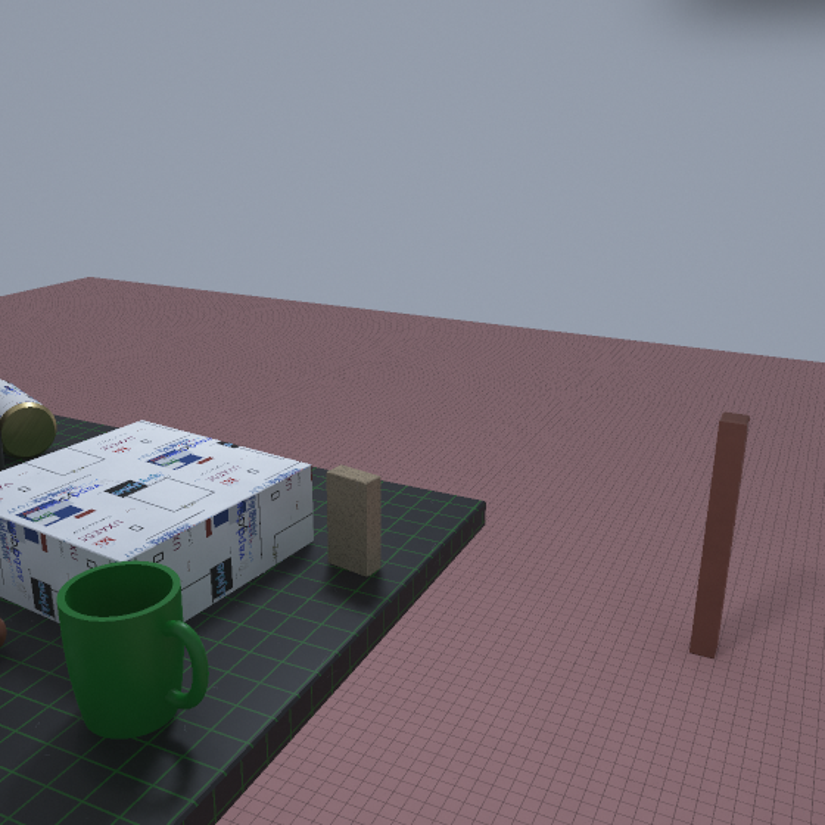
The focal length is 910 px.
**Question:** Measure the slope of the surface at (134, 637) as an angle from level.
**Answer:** 89°

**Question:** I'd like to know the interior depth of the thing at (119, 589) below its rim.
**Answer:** 0.09 meters

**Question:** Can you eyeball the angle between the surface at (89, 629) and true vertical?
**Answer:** 0°

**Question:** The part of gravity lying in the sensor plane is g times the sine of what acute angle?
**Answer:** 71°

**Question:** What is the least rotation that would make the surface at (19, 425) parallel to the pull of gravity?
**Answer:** 0°

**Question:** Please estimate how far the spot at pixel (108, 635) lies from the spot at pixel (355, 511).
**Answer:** 0.26 meters

